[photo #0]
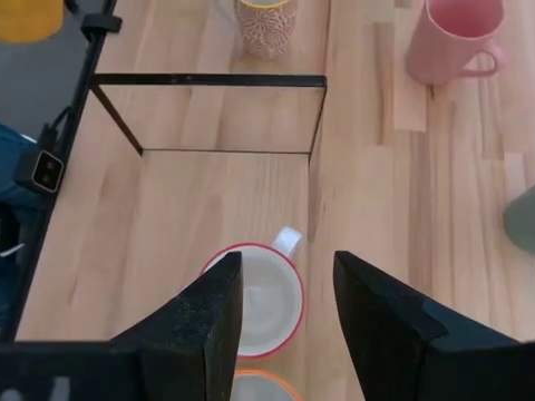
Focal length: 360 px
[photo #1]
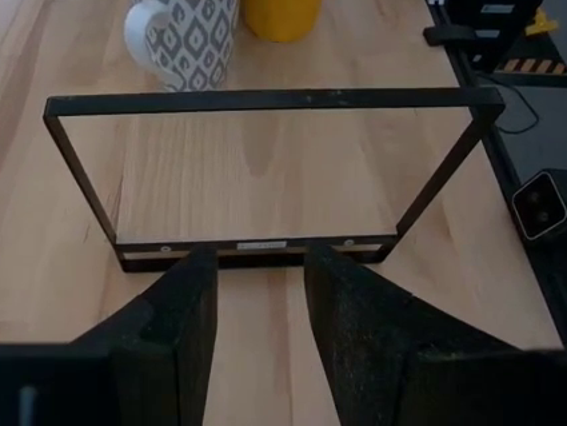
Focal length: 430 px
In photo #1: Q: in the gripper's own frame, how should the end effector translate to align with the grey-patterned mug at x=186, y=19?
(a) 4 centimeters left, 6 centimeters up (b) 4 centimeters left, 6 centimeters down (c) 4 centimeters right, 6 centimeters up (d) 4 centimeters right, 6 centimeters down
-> (a) 4 centimeters left, 6 centimeters up
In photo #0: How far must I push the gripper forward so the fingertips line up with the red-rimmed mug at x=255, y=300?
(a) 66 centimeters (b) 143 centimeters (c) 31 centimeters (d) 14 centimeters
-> (d) 14 centimeters
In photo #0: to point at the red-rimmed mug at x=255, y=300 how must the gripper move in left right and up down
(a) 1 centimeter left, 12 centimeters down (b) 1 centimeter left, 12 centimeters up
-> (a) 1 centimeter left, 12 centimeters down
